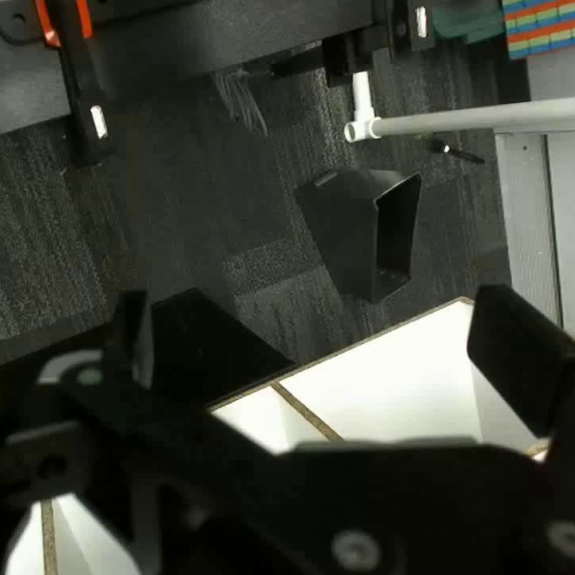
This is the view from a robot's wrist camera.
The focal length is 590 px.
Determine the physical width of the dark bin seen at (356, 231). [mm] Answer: About 215 millimetres, judging by the image.
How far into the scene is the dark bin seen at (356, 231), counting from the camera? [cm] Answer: About 111.9 centimetres from the camera.
